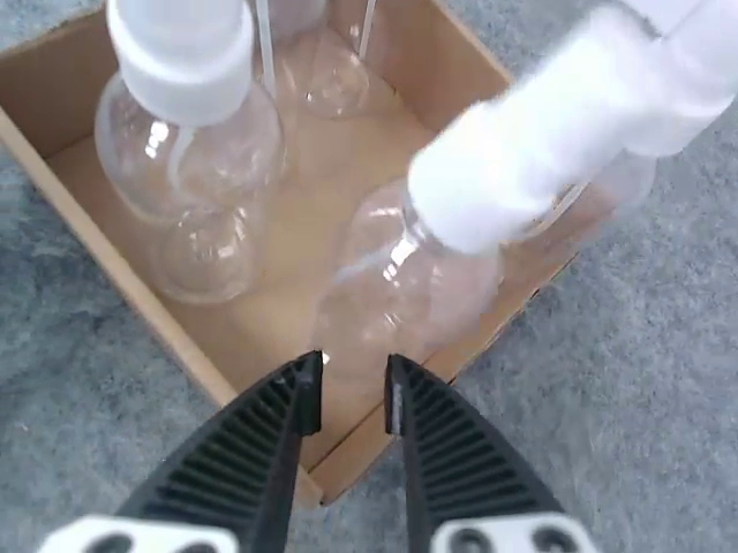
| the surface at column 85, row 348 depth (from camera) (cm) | 18.1 |
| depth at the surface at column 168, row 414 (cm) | 18.2 |
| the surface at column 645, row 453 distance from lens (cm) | 22.9 |
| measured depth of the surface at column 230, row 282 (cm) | 20.5 |
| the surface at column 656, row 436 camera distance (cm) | 23.3 |
